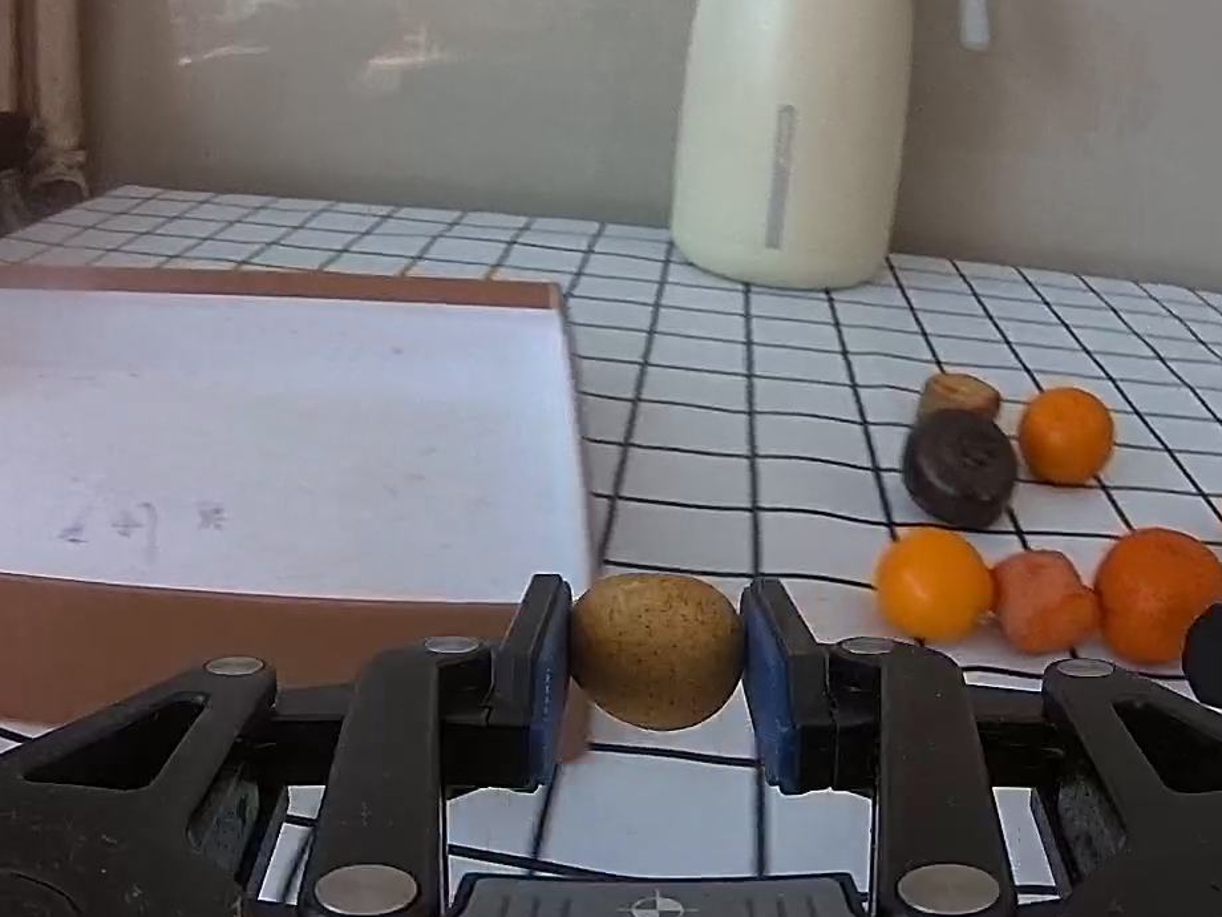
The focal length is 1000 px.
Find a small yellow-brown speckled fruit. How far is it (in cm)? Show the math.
Location: (655, 642)
Edge pixels: (656, 574), (656, 730)
Size in the image = 730 - 574 = 156 px
Real size ≈ 2.2 cm
Distance from the camera = focal length * real size / size in the image = 1000 * 2.2 / 156 = 14.1 cm
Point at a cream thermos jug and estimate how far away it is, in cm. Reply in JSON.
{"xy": [794, 102], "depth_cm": 52.3}
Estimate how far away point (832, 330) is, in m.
0.512
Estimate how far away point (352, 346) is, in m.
0.384
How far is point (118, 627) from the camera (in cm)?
18.5
